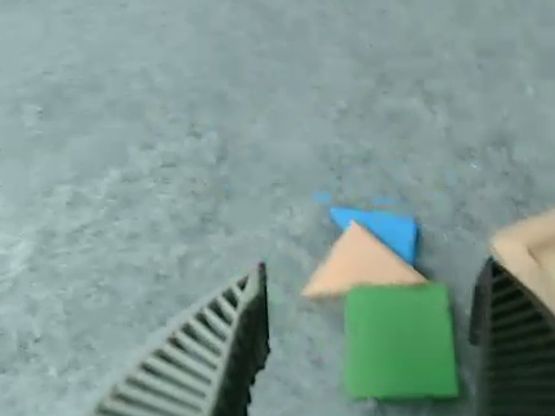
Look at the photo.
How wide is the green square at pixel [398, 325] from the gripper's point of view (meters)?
Roughly 0.032 meters.
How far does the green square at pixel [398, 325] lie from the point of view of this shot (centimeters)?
The camera is 17.6 centimeters from the green square at pixel [398, 325].
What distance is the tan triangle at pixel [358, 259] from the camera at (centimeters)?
Depth: 18.8 centimeters.
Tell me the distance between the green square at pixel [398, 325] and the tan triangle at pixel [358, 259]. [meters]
Just about 0.025 meters.
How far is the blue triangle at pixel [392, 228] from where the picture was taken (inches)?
Close to 7.8 inches.
